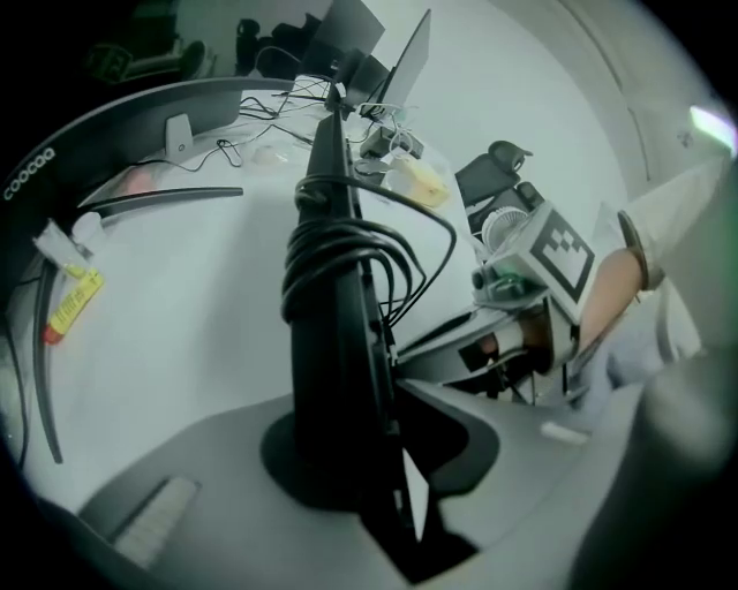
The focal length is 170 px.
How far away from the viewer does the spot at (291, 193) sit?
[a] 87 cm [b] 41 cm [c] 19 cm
[c] 19 cm
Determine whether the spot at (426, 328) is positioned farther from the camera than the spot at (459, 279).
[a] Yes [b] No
[b] No
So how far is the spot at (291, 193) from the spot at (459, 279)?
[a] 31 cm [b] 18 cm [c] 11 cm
[a] 31 cm
